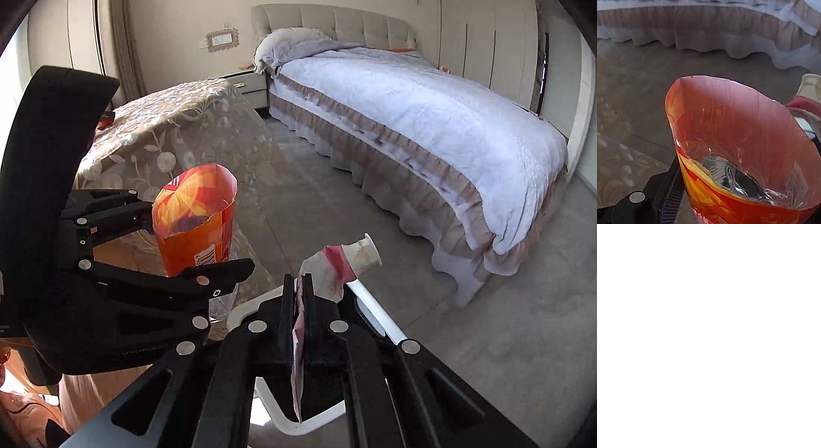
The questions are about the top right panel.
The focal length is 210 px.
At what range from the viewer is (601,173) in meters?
0.177

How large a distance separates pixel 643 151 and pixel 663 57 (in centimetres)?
43.1

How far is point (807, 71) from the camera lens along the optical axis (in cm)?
70.1

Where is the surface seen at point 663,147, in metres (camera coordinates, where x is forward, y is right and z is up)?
(0.646, -0.141, -0.110)

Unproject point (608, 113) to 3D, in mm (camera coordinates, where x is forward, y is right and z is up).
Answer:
(354, -183, -3)

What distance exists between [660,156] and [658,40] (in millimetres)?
528

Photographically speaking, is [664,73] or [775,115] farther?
[664,73]

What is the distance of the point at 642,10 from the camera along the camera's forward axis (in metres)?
0.759

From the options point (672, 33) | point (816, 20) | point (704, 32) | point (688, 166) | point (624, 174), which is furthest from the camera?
point (672, 33)

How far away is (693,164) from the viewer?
7.8 cm

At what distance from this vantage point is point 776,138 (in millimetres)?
88

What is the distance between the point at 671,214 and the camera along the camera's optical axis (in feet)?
0.271

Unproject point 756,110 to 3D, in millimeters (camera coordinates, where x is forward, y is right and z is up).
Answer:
(91, 21, 0)

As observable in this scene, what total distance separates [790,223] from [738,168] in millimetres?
38

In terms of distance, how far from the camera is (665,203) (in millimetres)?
77

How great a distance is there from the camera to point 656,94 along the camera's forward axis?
0.776 metres

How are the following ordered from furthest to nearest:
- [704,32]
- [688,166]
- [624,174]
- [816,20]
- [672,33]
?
[672,33]
[704,32]
[816,20]
[624,174]
[688,166]

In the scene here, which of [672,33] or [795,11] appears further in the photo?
[672,33]

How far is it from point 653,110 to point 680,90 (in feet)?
2.193

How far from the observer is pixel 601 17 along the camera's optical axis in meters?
0.907

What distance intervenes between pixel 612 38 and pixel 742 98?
1.146m

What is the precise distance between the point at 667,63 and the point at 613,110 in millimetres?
520

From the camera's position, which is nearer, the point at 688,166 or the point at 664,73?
the point at 688,166
